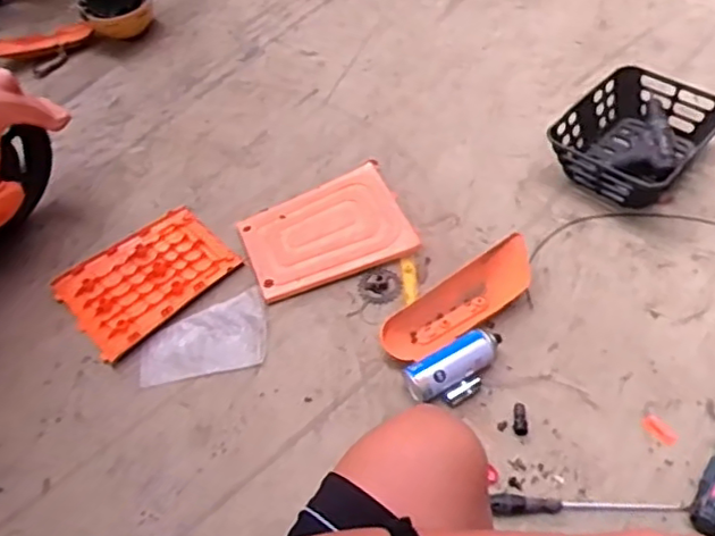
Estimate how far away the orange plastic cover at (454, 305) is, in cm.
126.8
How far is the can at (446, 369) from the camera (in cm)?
114.8
